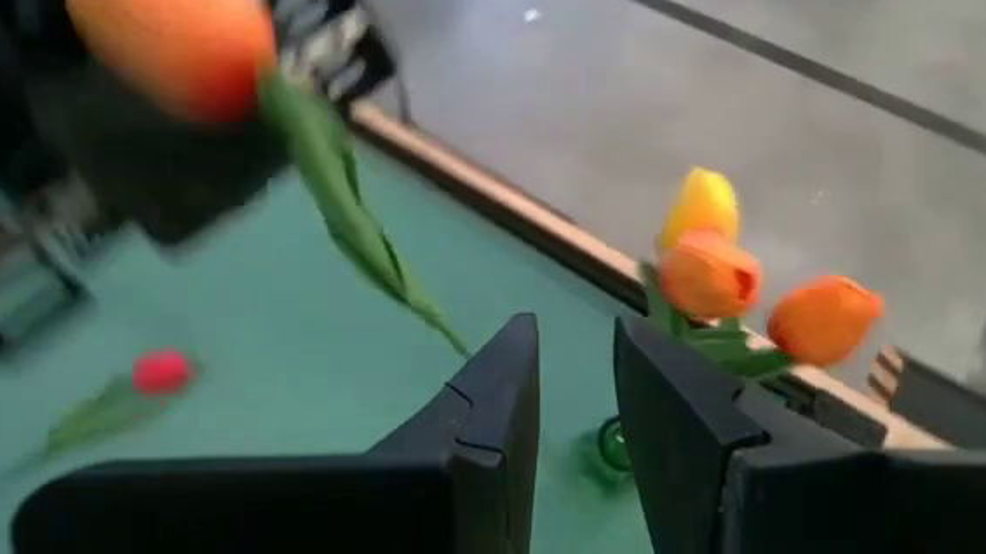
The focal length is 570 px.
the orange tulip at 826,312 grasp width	3cm
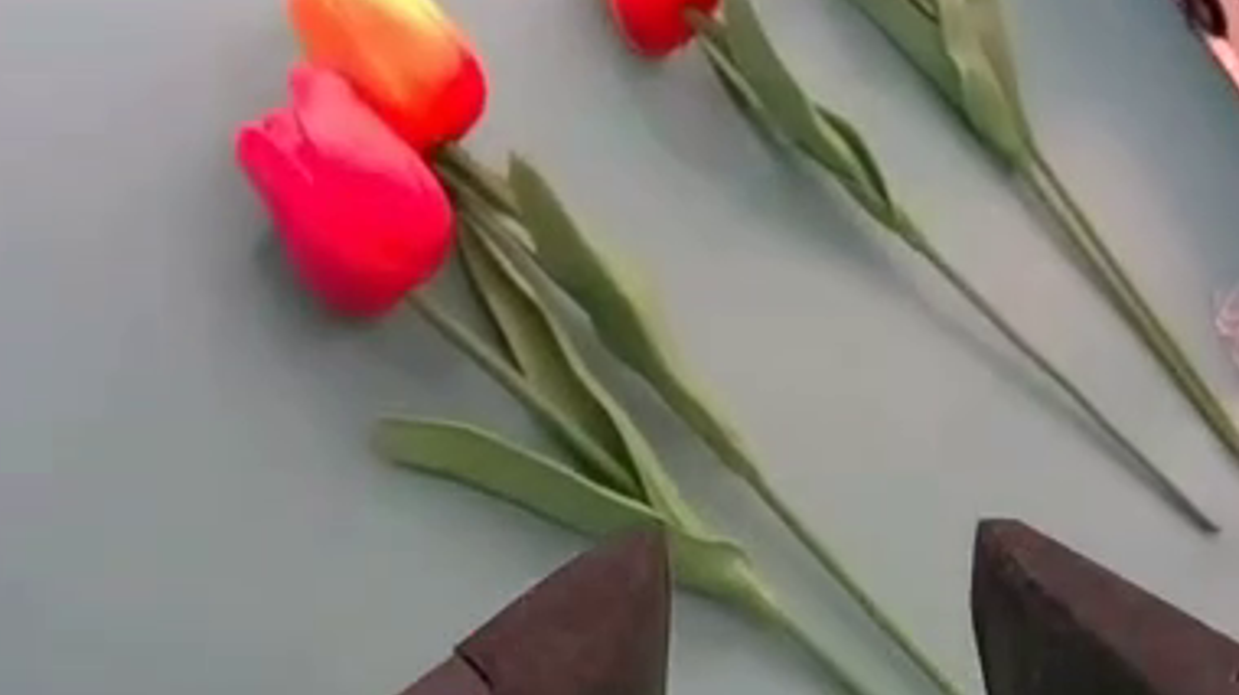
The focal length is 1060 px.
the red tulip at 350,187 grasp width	4cm
